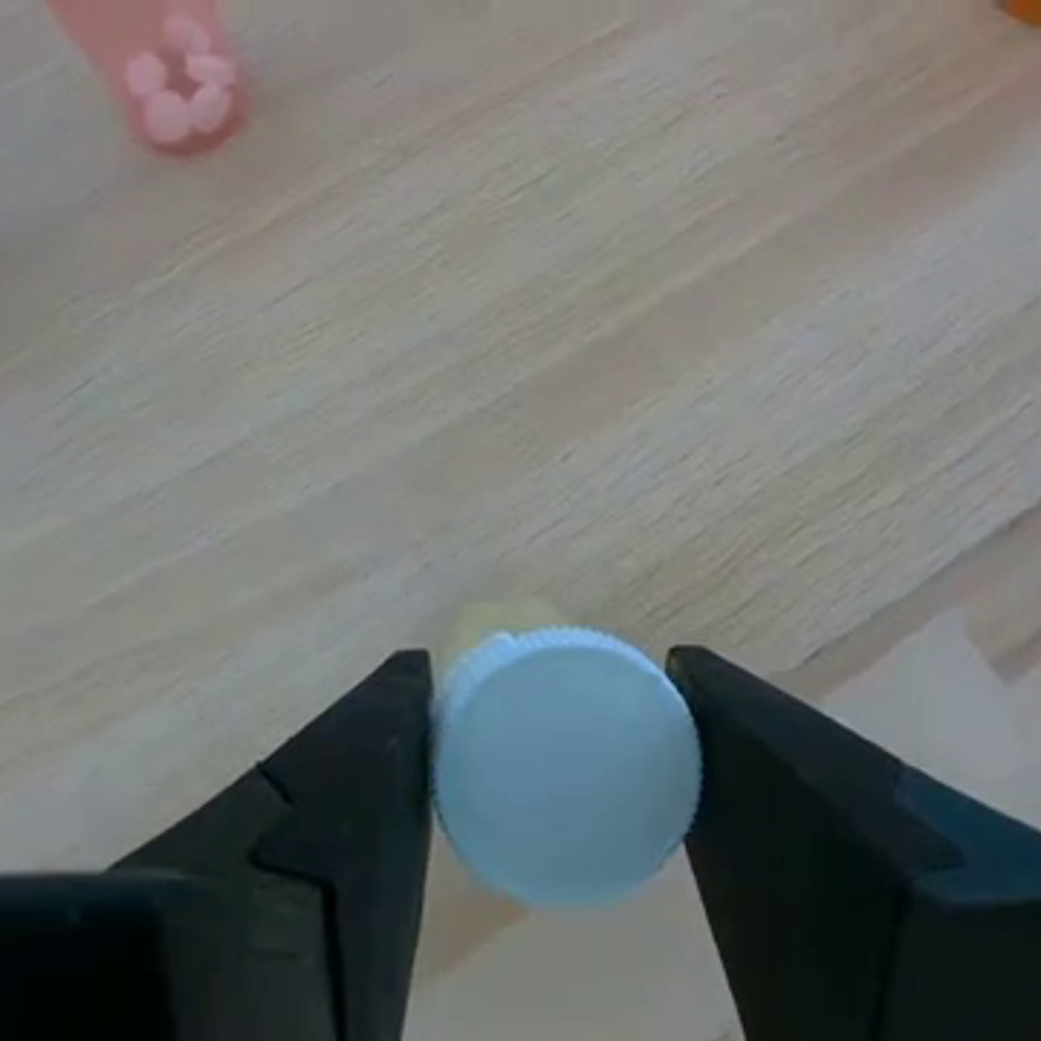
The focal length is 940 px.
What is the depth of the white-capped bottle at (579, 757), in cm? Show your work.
Physical size ~ 2.5 cm
Endpoints: (435, 754), (701, 761)
Apparent size = sqrt((701 - 435)**2 + (761 - 754)**2) = 266 px
Distance from the camera = focal length * physical size / apparent size = 940 * 2.5 / 266 = 8.8 cm
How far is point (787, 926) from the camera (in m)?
0.07
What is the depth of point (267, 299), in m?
0.16
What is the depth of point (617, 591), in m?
0.15
